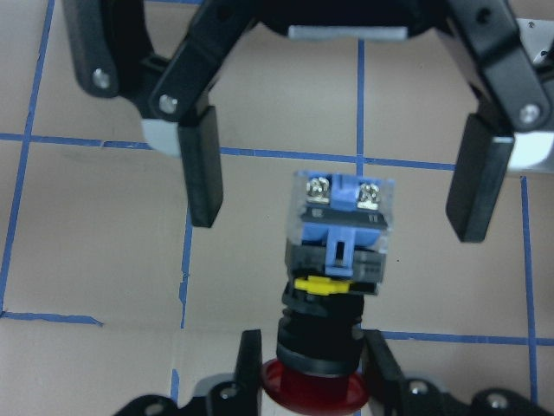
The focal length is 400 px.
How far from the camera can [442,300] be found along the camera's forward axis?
1.838 ft

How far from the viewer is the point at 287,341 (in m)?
0.136

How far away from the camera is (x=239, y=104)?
59.6 cm

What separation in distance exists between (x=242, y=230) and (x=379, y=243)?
440 mm

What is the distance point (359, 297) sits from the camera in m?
0.133

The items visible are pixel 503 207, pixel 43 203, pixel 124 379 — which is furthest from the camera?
pixel 503 207

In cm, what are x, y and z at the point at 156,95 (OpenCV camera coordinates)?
(-3.7, -3.4, 12.1)

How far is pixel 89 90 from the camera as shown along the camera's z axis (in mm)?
121

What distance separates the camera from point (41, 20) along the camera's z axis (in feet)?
1.977

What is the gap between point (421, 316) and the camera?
554 millimetres

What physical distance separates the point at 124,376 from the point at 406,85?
57.6cm

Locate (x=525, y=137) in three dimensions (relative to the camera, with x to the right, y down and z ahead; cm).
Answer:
(7.2, -2.1, 11.8)

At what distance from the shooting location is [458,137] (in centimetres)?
60.6

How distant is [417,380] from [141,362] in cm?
48.8

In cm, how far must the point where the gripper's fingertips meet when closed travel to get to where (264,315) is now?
39.4

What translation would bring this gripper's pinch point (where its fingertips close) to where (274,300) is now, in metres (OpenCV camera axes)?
(-0.019, 0.066, 0.387)

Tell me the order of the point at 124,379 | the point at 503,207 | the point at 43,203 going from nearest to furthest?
the point at 124,379, the point at 43,203, the point at 503,207

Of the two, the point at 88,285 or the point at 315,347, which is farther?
the point at 88,285

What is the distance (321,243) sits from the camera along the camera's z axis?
5.16 inches

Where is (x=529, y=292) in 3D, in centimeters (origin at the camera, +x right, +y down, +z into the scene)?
(35.5, 11.8, 56.9)

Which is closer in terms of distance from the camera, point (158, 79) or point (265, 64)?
point (158, 79)

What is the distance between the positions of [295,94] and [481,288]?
15.24 inches

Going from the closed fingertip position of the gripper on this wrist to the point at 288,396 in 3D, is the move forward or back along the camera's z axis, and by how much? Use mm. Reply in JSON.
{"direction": "back", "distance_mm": 28}

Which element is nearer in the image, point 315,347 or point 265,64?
point 315,347

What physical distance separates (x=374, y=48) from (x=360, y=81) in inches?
2.44

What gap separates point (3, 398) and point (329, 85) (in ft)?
2.014

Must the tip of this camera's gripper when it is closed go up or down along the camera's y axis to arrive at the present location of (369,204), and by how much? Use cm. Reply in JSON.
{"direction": "up", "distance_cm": 5.9}
